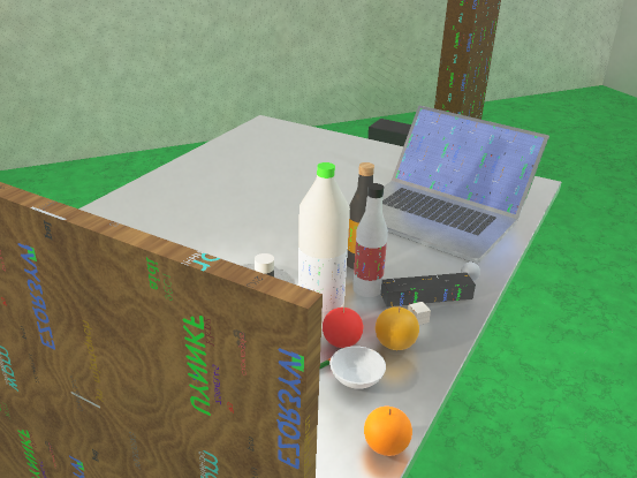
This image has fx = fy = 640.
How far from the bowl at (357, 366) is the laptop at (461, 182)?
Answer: 2.3 feet
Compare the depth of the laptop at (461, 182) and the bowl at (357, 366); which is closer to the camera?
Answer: the bowl
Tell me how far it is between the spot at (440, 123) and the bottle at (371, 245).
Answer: 2.0 feet
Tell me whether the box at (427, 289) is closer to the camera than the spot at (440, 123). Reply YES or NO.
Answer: YES
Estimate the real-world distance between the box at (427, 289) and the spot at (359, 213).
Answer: 0.7 feet
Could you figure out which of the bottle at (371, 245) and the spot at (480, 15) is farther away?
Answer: the spot at (480, 15)
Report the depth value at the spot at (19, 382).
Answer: 2.3 feet
